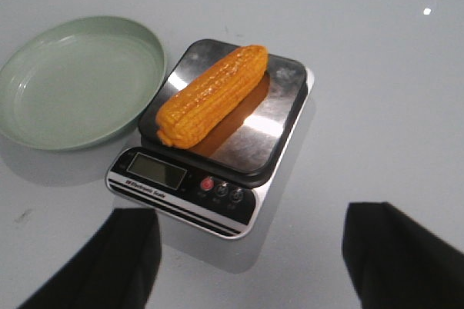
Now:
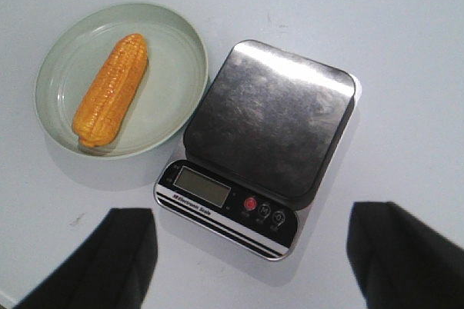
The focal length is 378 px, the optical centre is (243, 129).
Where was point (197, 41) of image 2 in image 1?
[157, 45]
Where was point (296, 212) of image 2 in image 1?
[254, 189]
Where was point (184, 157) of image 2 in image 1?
[139, 144]
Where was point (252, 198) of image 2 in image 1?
[208, 179]
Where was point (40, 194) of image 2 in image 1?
out of view
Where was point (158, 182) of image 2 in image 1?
[110, 169]
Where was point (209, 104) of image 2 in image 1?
[166, 93]
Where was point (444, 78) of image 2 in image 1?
[391, 71]
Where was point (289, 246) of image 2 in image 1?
[248, 223]
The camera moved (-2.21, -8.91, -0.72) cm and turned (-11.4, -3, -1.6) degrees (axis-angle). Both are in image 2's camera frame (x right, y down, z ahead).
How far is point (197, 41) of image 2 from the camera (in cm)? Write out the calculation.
Match in image 1: (157, 45)
Lens distortion: small
With the camera's turn undone = (157, 45) rotated by (11.4, 3, 1.6) degrees = (176, -40)
Shift in y = -40 - 41 = -81 px
Pixels from centre = -40 - 129 = -169 px
Depth = (focal length * move down - pixels from centre * move ahead) / shift = (378 * (-8.91) - (-169) * (-0.72)) / (-81) = (-3367.98 - 121.68) / (-81) = -3489.66 / (-81) = 43.1 cm
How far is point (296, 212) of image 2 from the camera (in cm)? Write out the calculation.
Match in image 1: (254, 189)
Lens distortion: small
With the camera's turn undone = (254, 189) rotated by (11.4, 3, 1.6) degrees = (273, 114)
Shift in y = 114 - 212 = -98 px
Pixels from centre = 114 - 129 = -15 px
Depth = (focal length * move down - pixels from centre * move ahead) / shift = (378 * (-8.91) - (-15) * (-0.72)) / (-98) = (-3367.98 - 10.8) / (-98) = -3378.78 / (-98) = 34.5 cm
